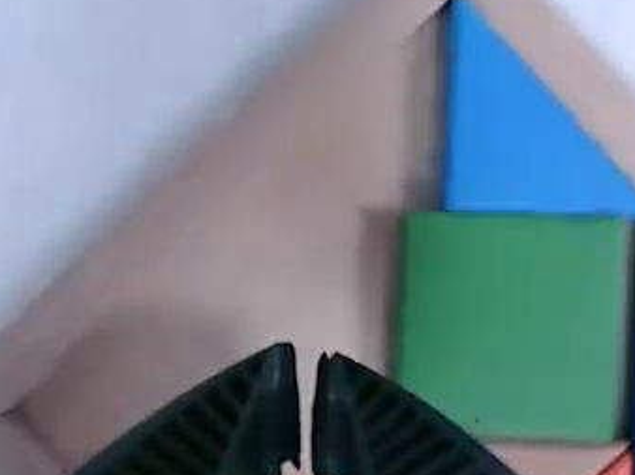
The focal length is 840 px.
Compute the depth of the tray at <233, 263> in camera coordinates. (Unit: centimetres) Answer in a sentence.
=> Its depth is about 14.0 cm.
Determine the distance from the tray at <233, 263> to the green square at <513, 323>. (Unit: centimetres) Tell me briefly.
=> Straight line: 4.6 cm.
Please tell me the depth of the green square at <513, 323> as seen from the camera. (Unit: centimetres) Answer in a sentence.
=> That's 13.2 cm.
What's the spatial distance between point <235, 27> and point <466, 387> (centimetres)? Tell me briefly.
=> Close to 6.9 cm.
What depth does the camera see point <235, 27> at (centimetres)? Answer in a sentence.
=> It's roughly 14.0 cm from the lens.
